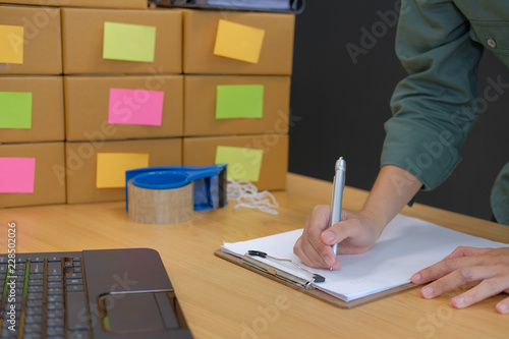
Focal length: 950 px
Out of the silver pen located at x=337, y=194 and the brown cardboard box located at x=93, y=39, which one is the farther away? The brown cardboard box
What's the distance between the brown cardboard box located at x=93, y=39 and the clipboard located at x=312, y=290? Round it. Approx. 0.5 m
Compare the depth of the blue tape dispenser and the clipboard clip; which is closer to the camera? The clipboard clip
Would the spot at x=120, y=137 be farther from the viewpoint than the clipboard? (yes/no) Yes
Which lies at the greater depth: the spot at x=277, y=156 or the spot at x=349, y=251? The spot at x=277, y=156
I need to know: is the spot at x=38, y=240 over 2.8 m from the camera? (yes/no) No
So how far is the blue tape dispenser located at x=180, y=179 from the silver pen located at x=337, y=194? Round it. Approx. 0.3 m
